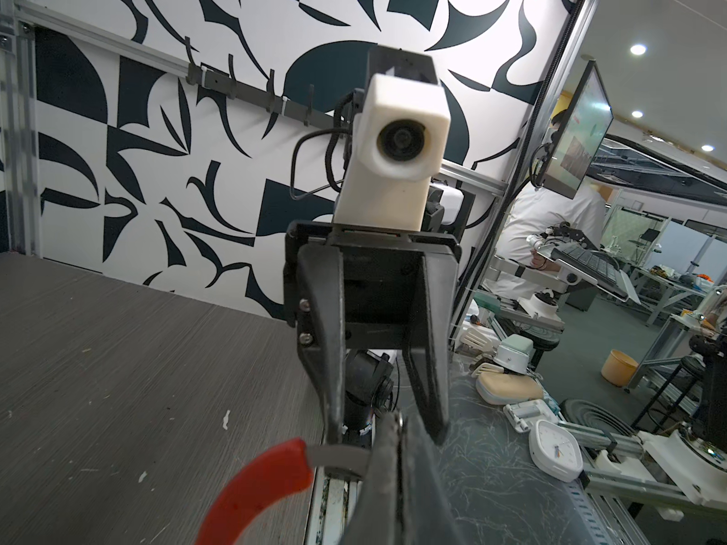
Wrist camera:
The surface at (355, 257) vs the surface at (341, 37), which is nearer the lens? I'd say the surface at (355, 257).
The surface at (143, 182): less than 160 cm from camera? Yes
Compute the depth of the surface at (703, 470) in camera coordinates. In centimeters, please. About 56.7 cm.
